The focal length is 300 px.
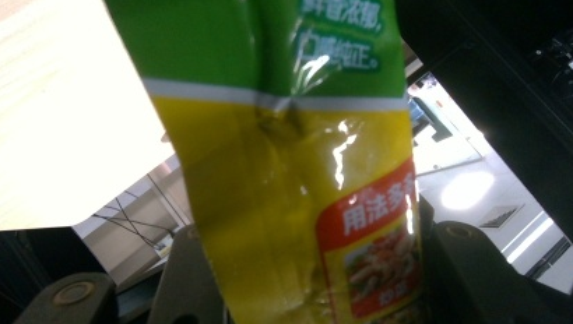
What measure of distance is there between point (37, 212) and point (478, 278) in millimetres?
516

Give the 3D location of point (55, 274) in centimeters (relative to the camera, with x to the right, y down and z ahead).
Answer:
(-83.5, 40.6, 107.9)

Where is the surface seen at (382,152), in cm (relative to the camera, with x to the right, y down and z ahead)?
(1.9, -0.2, 6.1)

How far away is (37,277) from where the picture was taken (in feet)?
3.348

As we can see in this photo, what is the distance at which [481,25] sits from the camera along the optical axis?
4.942ft

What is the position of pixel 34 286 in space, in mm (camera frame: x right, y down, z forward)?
(-845, 419, 1002)

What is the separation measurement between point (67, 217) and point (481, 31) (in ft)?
5.951

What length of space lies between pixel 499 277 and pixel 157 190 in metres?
1.774

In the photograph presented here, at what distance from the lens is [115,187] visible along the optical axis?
51.2 centimetres

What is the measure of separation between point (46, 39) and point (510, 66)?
5.916 feet

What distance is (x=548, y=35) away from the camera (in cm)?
145.7

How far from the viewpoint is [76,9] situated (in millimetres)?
235

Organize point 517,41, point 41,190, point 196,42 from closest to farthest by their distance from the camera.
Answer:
point 196,42, point 41,190, point 517,41

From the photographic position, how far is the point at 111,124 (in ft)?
1.222

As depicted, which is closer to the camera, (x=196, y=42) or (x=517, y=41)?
(x=196, y=42)

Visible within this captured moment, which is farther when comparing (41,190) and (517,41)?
(517,41)

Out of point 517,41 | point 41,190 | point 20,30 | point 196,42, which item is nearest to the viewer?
point 196,42

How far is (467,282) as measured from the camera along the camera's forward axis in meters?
0.062

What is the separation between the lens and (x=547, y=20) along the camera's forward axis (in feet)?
4.709

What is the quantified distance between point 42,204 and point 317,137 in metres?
0.485

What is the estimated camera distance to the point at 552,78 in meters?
1.481

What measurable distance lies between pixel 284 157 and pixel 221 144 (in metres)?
0.012

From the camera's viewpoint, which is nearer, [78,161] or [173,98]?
[173,98]
